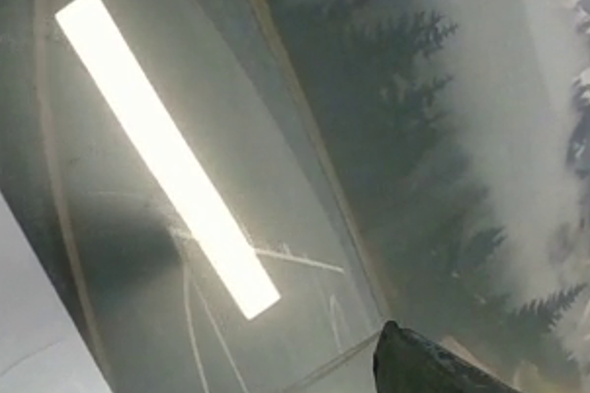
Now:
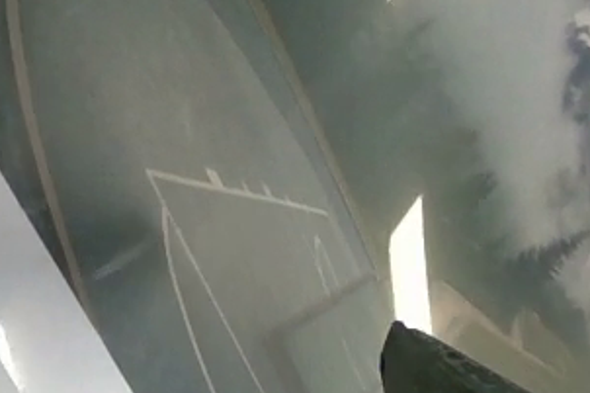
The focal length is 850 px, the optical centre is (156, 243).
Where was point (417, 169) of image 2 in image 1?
[429, 224]
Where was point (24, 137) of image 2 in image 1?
[47, 195]
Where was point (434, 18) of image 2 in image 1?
[451, 75]
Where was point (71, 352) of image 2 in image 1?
out of view
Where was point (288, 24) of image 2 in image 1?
[311, 80]
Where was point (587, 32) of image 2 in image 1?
out of view
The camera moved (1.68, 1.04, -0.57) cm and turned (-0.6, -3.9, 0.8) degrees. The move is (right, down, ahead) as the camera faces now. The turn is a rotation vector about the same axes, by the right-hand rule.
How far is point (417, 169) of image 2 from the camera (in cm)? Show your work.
Same point in image 1: (429, 224)
Lens distortion: small
Corrected for the turn = (429, 224) rotated by (0.6, 3.9, -0.8) degrees = (494, 210)
Parallax in x = 494 - 417 = 77 px
Pixels from centre = 494 - 156 = 338 px
Depth = (focal length · move right - pixels from centre · move ahead) / parallax = (850 · 1.68 - 338 · (-0.57)) / 77 = (1428 - (-192.66)) / 77 = 1620.66 / 77 = 21.0 cm
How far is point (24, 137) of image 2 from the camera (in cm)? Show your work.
Same point in image 1: (47, 195)
Lens distortion: small
Corrected for the turn = (47, 195) rotated by (0.6, 3.9, -0.8) degrees = (105, 188)
Parallax in x = 105 - 24 = 81 px
Pixels from centre = 105 - 156 = -51 px
Depth = (focal length · move right - pixels from centre · move ahead) / parallax = (850 · 1.68 - (-51) · (-0.57)) / 81 = (1428 - 29.07) / 81 = 1398.93 / 81 = 17.3 cm
